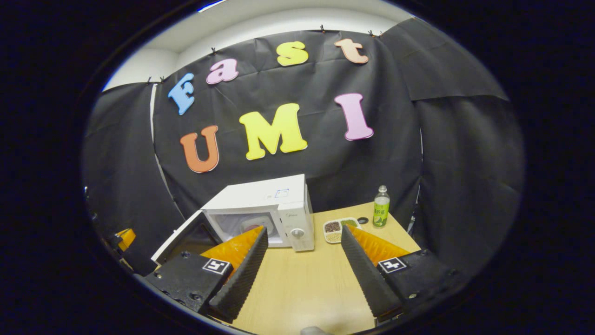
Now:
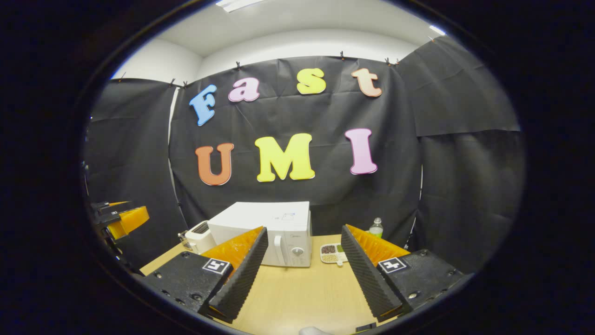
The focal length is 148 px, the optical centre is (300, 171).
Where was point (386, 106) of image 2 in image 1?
[375, 72]
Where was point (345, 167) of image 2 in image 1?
[339, 134]
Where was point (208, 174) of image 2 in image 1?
[196, 162]
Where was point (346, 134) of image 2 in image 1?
[335, 100]
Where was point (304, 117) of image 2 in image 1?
[288, 88]
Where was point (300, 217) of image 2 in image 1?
[295, 193]
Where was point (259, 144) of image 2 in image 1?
[244, 120]
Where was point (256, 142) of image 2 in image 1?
[241, 119]
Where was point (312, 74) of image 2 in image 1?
[292, 46]
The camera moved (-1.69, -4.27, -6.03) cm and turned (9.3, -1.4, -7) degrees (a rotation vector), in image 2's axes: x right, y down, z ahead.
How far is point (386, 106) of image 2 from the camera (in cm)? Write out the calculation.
In image 1: (375, 72)
Lens distortion: too large to triangulate
Estimated depth: about 76.2 cm
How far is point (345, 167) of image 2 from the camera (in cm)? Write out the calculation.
In image 1: (339, 134)
Lens distortion: too large to triangulate
Estimated depth: about 86.4 cm
